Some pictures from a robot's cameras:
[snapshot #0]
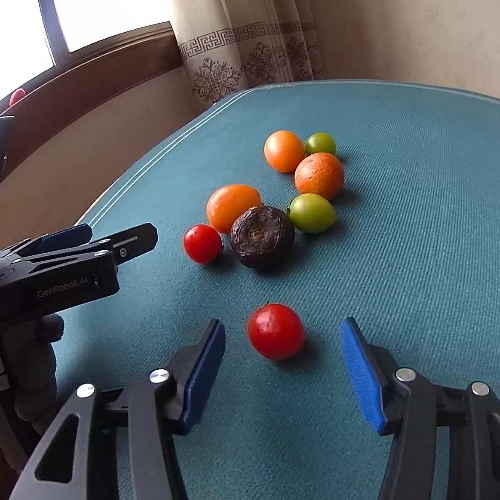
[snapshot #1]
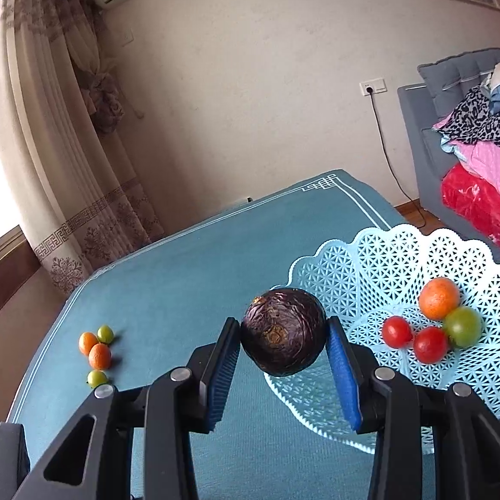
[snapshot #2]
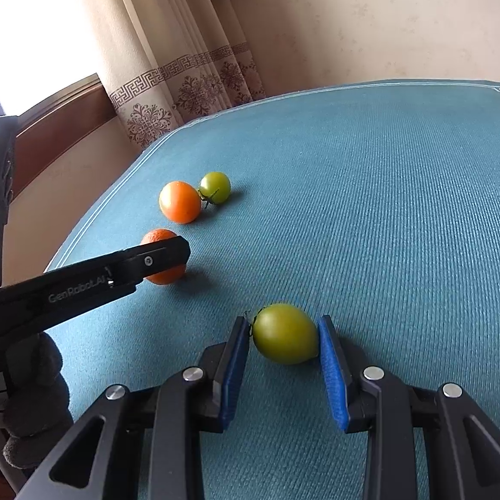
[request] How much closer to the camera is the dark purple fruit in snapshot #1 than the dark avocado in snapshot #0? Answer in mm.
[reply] 56
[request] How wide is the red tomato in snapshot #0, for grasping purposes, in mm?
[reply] 28
